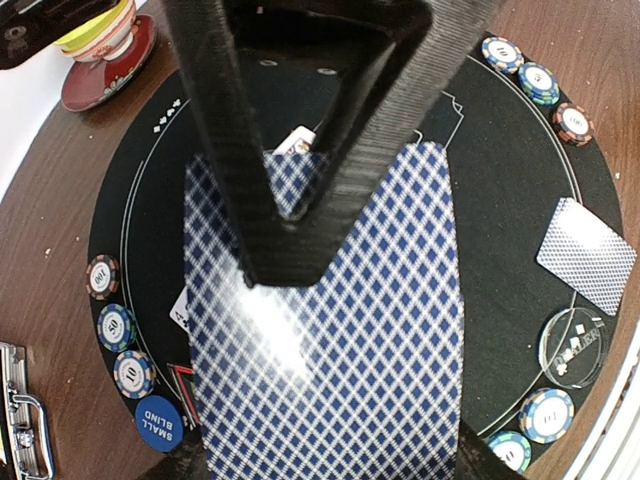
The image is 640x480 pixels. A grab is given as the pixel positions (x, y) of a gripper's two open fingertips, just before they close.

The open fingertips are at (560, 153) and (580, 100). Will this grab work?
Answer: Yes

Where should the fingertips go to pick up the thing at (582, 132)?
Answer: [[562, 147], [583, 107]]

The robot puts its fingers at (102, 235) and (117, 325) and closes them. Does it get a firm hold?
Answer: No

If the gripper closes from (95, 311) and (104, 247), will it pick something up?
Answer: Yes

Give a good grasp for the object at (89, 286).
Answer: [[88, 295], [128, 261]]

